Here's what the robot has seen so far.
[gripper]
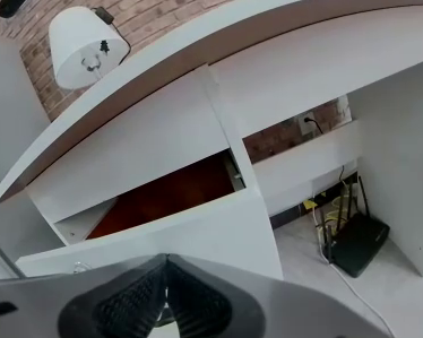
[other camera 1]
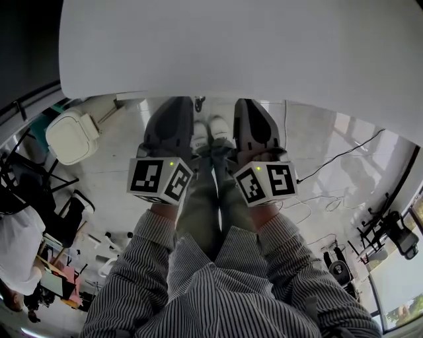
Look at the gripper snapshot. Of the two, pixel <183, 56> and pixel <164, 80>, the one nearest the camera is pixel <183, 56>.
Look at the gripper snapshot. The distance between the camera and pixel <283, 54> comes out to 0.144 meters.
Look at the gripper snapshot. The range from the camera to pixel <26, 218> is 0.314 meters.
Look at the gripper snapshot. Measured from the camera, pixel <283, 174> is 0.639 meters away.
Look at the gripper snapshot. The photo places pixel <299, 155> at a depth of 0.619 meters.
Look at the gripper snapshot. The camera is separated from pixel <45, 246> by 0.344 meters.
